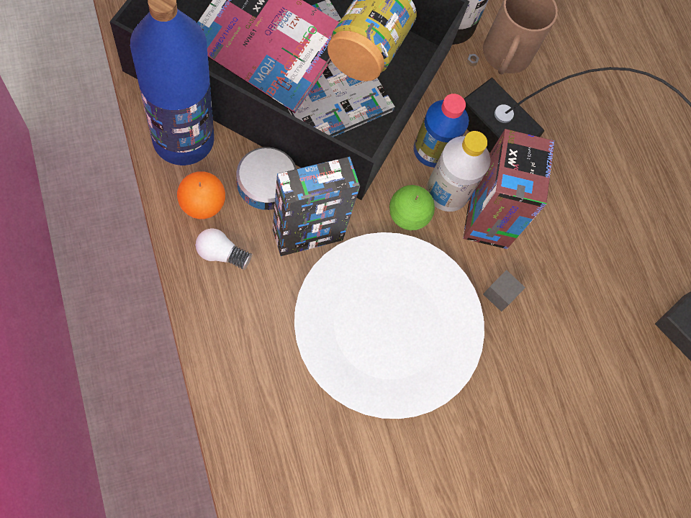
the book at (270, 44) → the box at (509, 189) length: 417 mm
the spot at (57, 131) → the mug at (515, 38) length: 1087 mm
the bulb at (221, 249) → the spot at (670, 293) length: 645 mm
the spot at (178, 42) → the spot at (507, 516) length: 708 mm
the spot at (336, 268) → the spot at (461, 116) length: 267 mm
depth reading for the spot at (461, 116): 1094 mm
